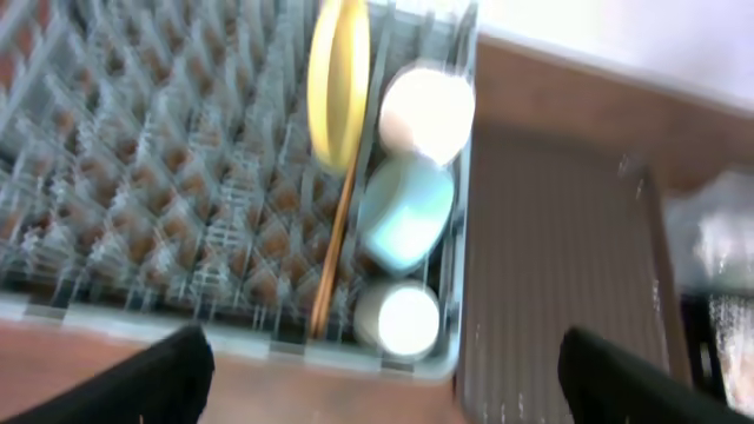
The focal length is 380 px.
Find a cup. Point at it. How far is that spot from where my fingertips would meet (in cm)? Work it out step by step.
Where the fingertips would meet: pixel (376, 348), depth ≈ 9.5 cm
Cup: pixel (398, 318), depth ≈ 34.0 cm
Forward = object depth − fingertip depth = 34.0 − 9.5 = 24.5 cm
Right of the fingertips ≈ 1.8 cm
Down from the fingertips ≈ 6.0 cm
Straight-line distance = √(forward² + right² + down²) = √(24.5² + 1.8² + 6.0²) = 25.3 cm
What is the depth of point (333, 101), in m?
0.397
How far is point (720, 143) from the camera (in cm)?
62.9
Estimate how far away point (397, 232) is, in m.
0.355
